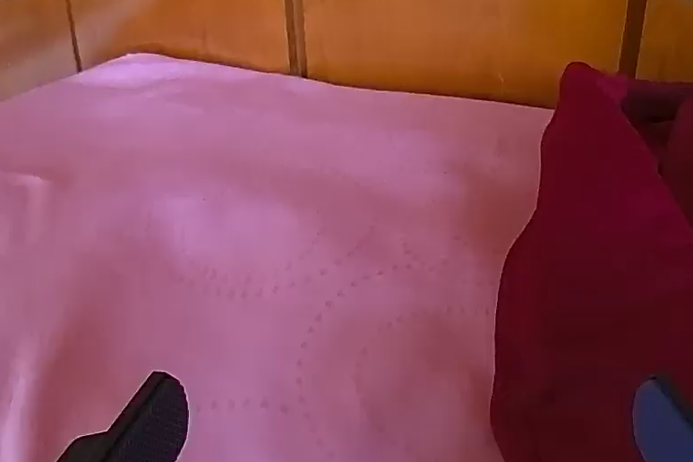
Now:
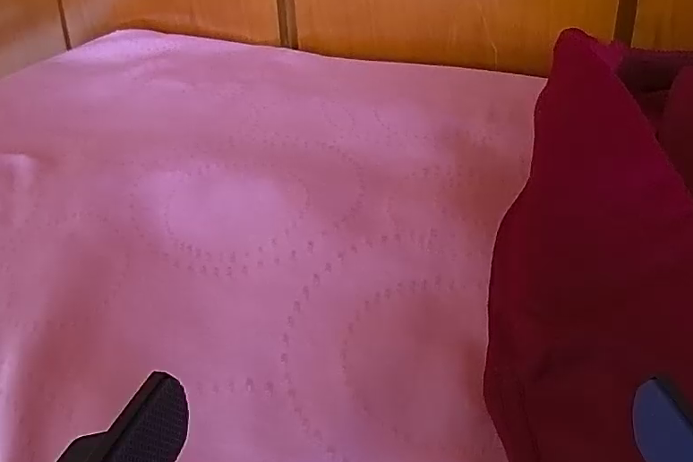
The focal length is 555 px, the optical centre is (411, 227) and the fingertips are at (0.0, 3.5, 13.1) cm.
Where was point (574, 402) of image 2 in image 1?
[576, 430]
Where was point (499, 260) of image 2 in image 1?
[506, 288]
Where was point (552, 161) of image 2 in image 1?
[558, 191]
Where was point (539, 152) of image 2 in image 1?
[545, 183]
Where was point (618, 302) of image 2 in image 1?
[619, 335]
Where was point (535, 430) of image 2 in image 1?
[540, 455]
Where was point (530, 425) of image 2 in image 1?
[535, 451]
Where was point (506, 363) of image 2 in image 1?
[512, 387]
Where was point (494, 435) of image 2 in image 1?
[500, 459]
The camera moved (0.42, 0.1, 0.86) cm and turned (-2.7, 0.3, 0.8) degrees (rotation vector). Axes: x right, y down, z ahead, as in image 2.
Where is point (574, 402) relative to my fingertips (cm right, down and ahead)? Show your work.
Same point in image 1: (576, 430)
Lens distortion: too large to triangulate
Depth by eye: about 19.2 cm
Right of the camera: about 6.0 cm
Down from the camera: about 6.5 cm
Offset = (right, down, depth) - fingertips = (6.0, 6.5, 19.2) - (0.0, 3.5, 13.1) = (6.0, 3.0, 6.1) cm
Between the fingers? no
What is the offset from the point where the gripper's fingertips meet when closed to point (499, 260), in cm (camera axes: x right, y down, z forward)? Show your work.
Same point in image 1: (506, 288)
Lens distortion: small
Corrected for the turn = (506, 288) rotated by (2.7, -0.3, -0.8) degrees = (503, 260)
Disparity in x = 503 - 499 = 4 px, too small to triangulate
Depth by eye: about 27.8 cm
Right of the camera = (x - centre x) * depth / focal length = (499 - 411) * 27.8 / 555 = 4.4 cm
Down from the camera = (y - centre y) * depth / focal length = (260 - 227) * 27.8 / 555 = 1.7 cm
Offset = (right, down, depth) - fingertips = (4.4, 1.7, 27.8) - (0.0, 3.5, 13.1) = (4.4, -1.8, 14.7) cm
Between the fingers? no
